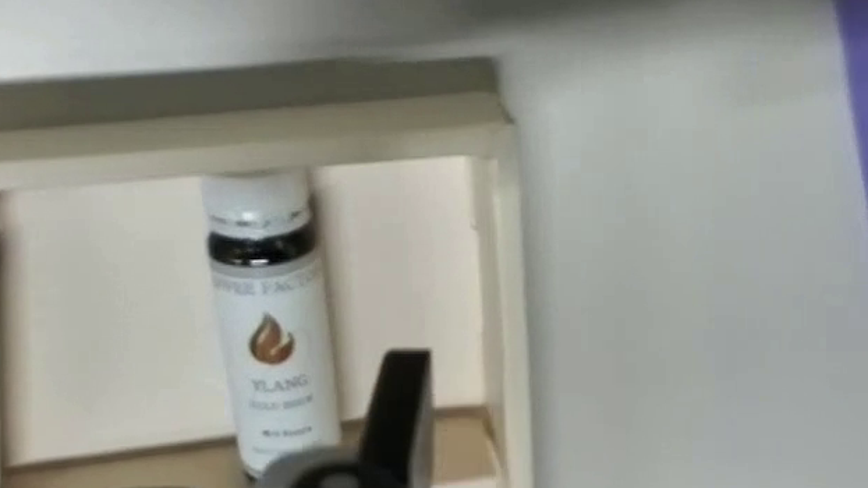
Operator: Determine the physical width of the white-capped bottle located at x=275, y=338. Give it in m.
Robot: roughly 0.025 meters
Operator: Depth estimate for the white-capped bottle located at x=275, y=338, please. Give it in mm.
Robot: roughly 230 millimeters
